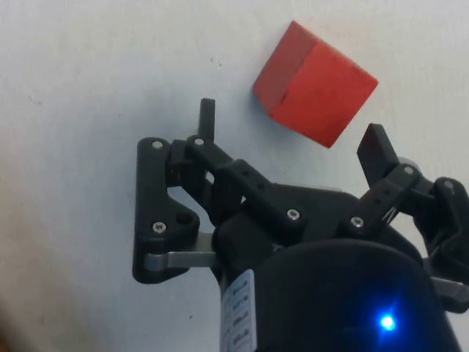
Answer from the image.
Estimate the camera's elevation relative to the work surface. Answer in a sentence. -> It's 11.2 inches up.
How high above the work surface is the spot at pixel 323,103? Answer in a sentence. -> Its height is 2.2 inches.
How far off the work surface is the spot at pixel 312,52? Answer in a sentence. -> Its height is 2.2 inches.
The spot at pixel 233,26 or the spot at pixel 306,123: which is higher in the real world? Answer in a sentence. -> It's the spot at pixel 306,123.
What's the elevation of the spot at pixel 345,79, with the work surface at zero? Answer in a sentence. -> Its height is 2.2 inches.
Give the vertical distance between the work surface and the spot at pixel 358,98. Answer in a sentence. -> It's 2.2 inches up.
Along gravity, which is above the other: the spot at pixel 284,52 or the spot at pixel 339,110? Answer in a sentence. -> The spot at pixel 339,110 is higher.
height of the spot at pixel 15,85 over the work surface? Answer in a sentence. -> Its height is 0.0 inches.
